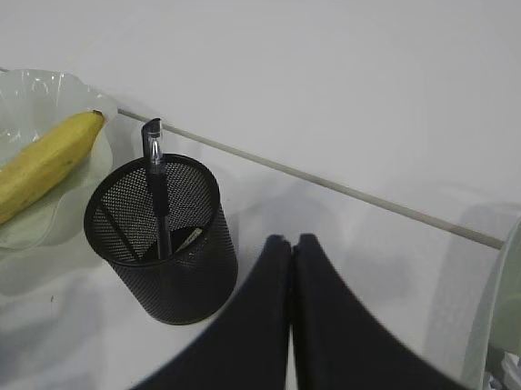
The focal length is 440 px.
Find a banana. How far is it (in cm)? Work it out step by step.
Position in the image: (45, 164)
Edges: (30, 144), (61, 181)
Apparent size = √((61 − 30)² + (181 − 144)²) = 48 px
Physical size ≈ 4.1 cm
Distance from the camera = focal length × physical size / apparent size = 440 × 4.1 / 48 = 37.6 cm
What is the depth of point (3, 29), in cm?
59.3
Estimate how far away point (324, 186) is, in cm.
41.0
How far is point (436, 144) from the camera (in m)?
0.43
